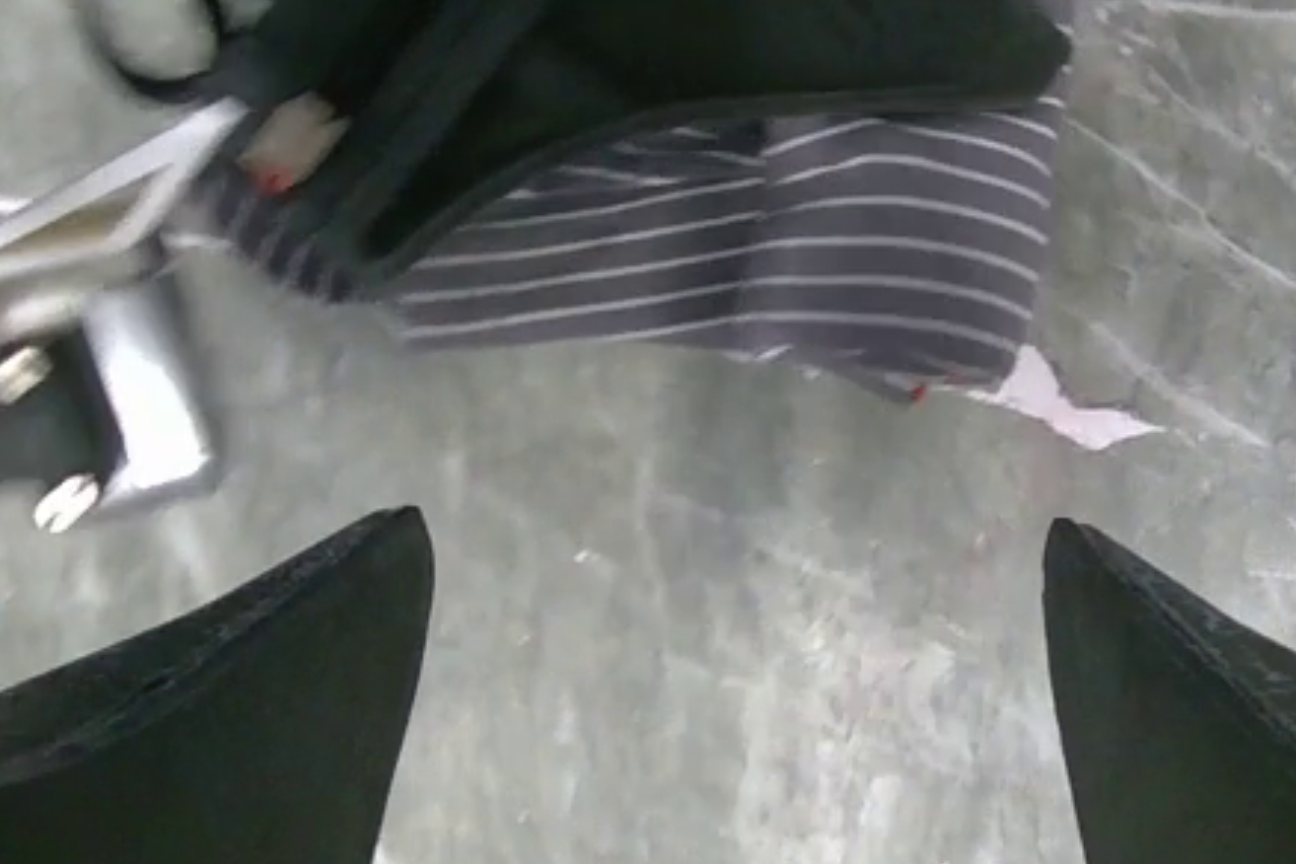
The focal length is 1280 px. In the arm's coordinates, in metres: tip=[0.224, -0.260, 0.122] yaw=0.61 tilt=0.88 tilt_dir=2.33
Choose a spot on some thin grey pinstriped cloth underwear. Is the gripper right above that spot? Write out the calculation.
Thin grey pinstriped cloth underwear: pixel (829, 241)
Where the gripper would land: (851, 475)
Error right in the image ≈ 0.000 m
Error up in the image ≈ 0.042 m
Image right, in the arm's axes = (cos(yaw), sin(yaw)) = (cos(0.61), sin(0.61)) = (0.820, 0.573)
Image up, in the arm's axes = (-sin(yaw), cos(yaw)) = (-0.573, 0.820)
Move = error right * image right + error up * image up = 0.000 * (0.820, 0.573) + 0.042 * (-0.573, 0.820) = (-0.024, 0.034) m
New position = tip + move = (0.224, -0.260) + (-0.024, 0.034) = (0.200, -0.226) m
Length of the move = sqrt((-0.024)^2 + 0.034^2) = 0.042 m
Lined up (within 0.02 m)? 0.042 >= 0.02, so no
